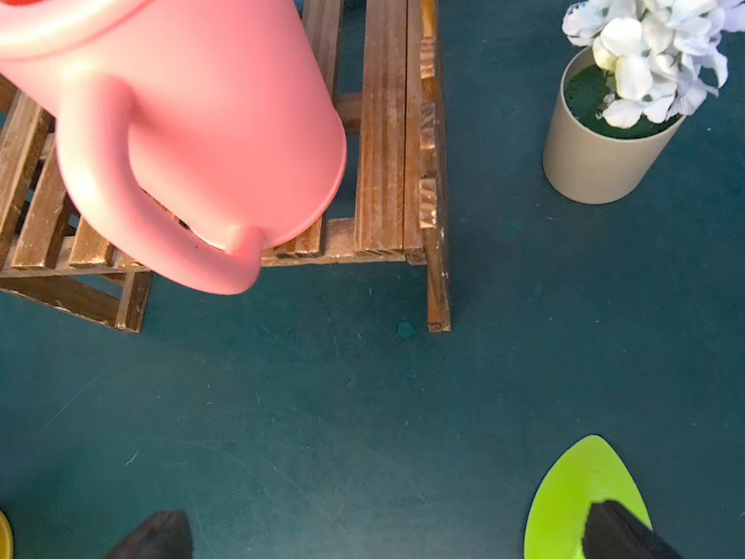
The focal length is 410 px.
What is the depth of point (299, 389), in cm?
34.3
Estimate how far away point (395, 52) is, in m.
0.238
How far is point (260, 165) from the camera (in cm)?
16.0
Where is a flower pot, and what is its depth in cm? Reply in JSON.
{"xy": [595, 167], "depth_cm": 30.3}
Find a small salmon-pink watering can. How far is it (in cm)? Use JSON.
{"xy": [161, 53], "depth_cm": 11.2}
